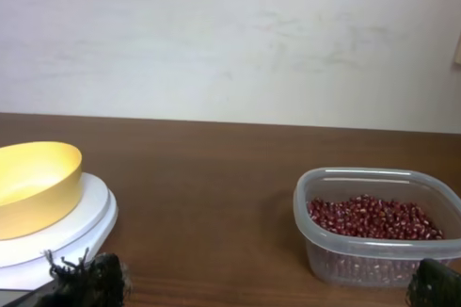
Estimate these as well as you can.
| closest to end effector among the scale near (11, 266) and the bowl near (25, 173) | scale |
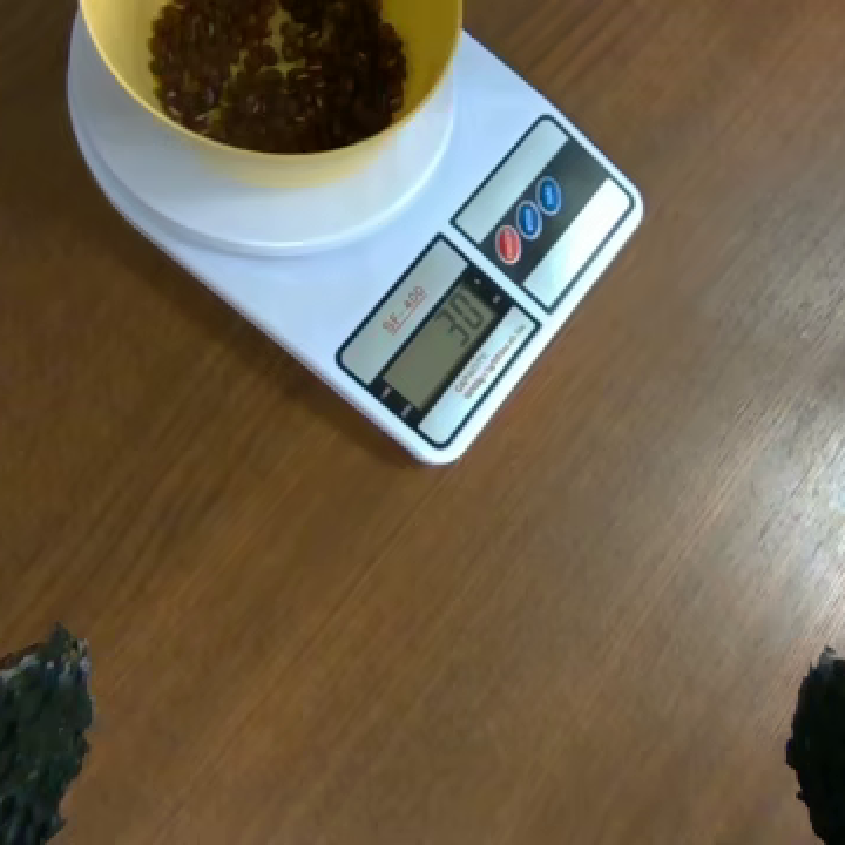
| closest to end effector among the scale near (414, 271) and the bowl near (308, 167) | bowl |
